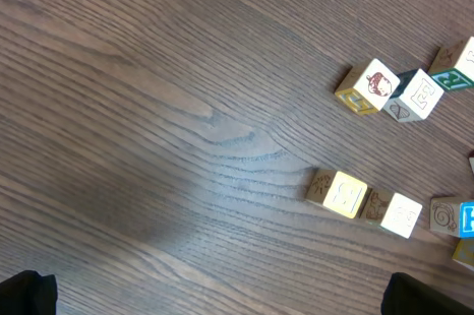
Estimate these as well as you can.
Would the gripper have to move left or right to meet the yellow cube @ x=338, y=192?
Right
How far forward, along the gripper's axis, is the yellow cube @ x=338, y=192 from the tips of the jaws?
158 mm
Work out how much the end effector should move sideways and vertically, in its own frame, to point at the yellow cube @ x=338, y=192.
Right by 104 mm; down by 55 mm
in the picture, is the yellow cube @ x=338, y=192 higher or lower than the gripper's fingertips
Higher
